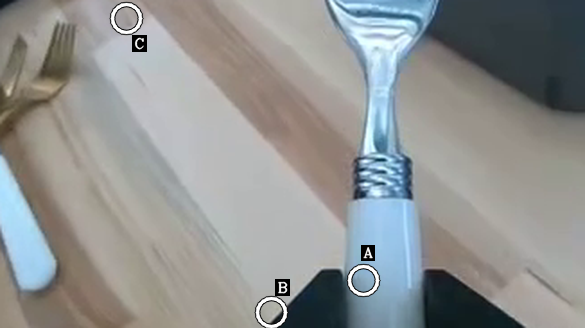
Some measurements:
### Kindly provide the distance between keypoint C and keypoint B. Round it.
0.23 m.

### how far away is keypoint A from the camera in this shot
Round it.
0.10 m.

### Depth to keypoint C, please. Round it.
0.38 m.

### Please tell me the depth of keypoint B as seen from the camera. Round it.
0.22 m.

